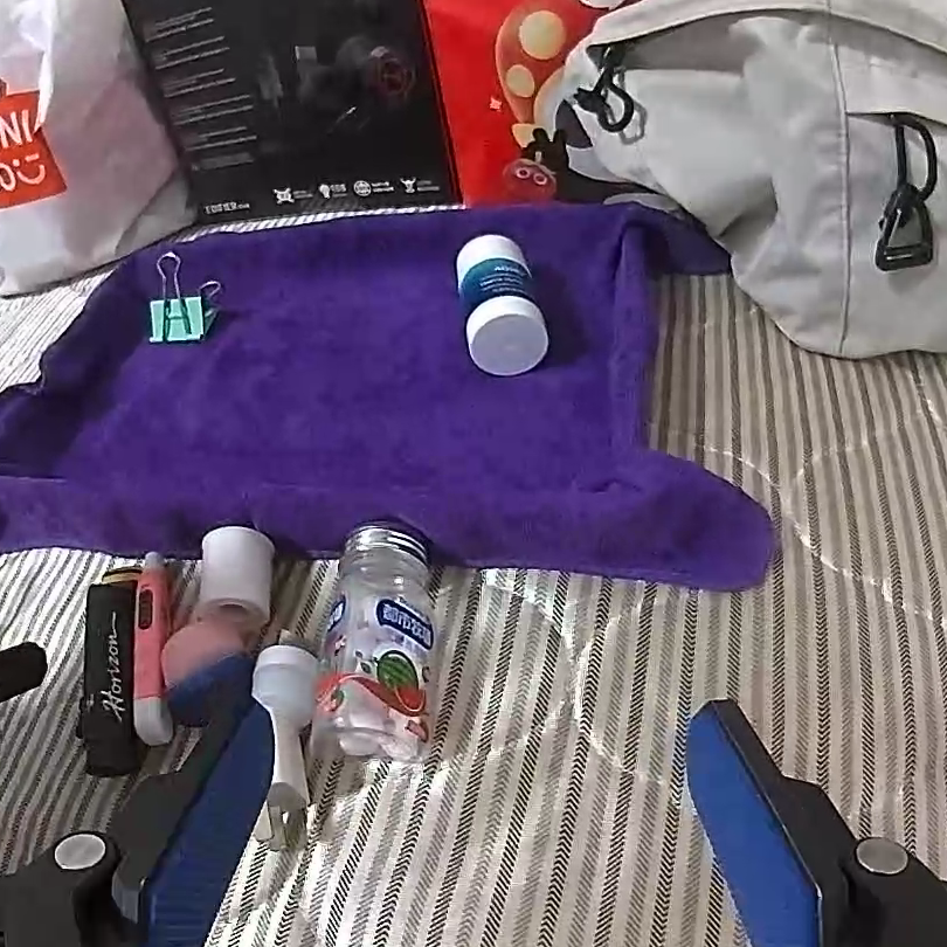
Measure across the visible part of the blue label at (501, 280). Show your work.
Actual size: about 3.3 cm
Edges: (461, 290), (529, 274)
Size in pixels = sqrt((529 - 461)^2 + (290 - 274)^2) = 70 px
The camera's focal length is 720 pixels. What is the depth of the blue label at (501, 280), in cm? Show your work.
Depth = focal length * actual size / size in pixels = 720 * 3.3 / 70 = 33.9 cm
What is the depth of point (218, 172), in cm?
46.1
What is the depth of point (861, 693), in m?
0.21
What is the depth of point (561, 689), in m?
0.24
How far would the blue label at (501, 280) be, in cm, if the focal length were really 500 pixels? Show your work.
Depth = focal length * actual size / size in pixels = 500 * 3.3 / 70 = 23.6 cm
